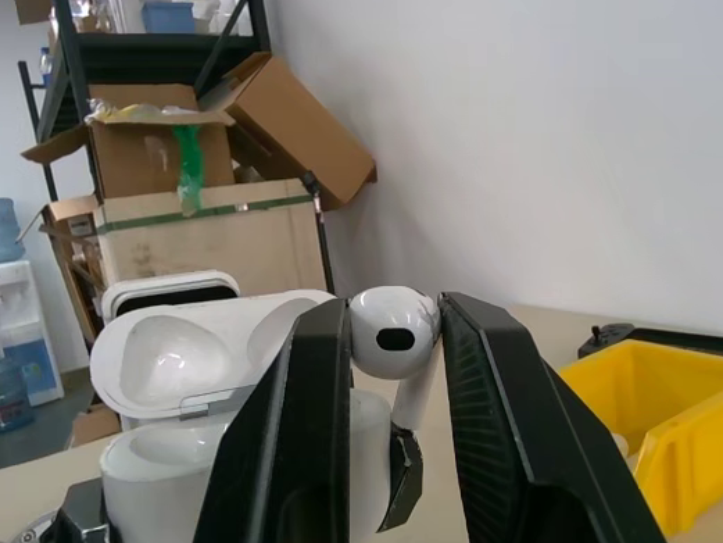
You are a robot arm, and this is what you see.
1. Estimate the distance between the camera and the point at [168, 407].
0.120 metres
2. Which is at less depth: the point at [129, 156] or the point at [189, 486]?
the point at [189, 486]
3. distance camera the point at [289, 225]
1.122 metres
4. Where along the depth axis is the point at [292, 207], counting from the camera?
1.123 metres
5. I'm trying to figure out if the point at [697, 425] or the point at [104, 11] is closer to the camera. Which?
the point at [697, 425]
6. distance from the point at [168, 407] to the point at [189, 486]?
0.020 metres
